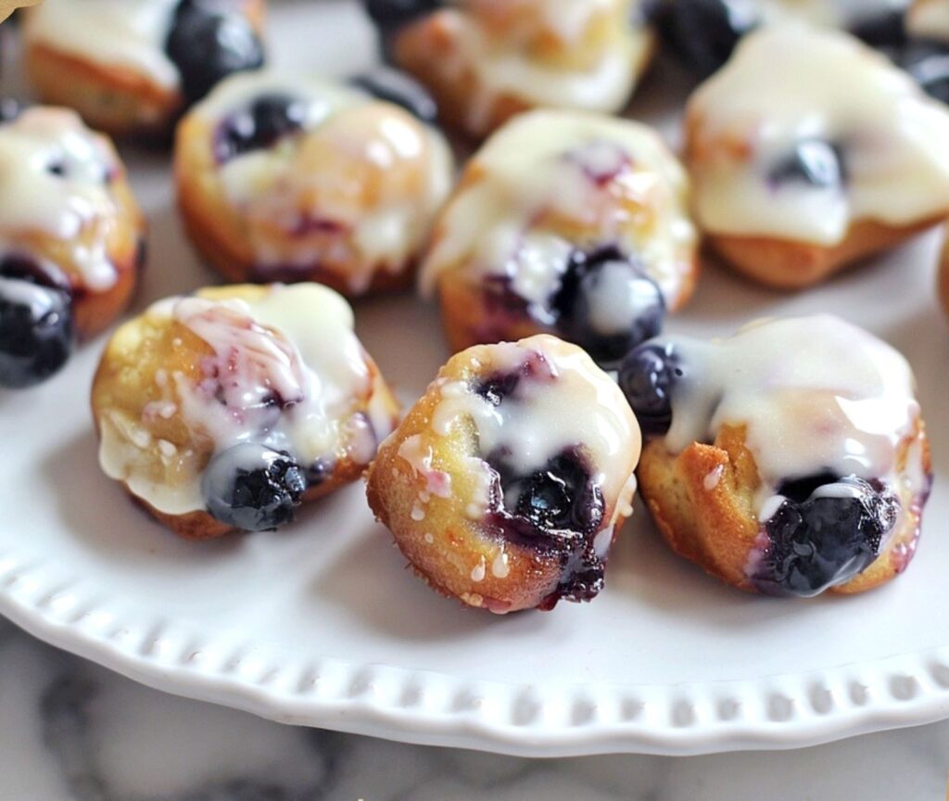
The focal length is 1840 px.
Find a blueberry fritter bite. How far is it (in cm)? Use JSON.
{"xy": [782, 455], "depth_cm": 21.0}
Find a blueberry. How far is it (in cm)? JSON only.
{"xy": [826, 538], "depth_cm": 20.4}
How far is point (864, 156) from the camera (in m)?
0.249
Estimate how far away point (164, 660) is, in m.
0.206
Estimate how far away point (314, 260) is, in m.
0.246
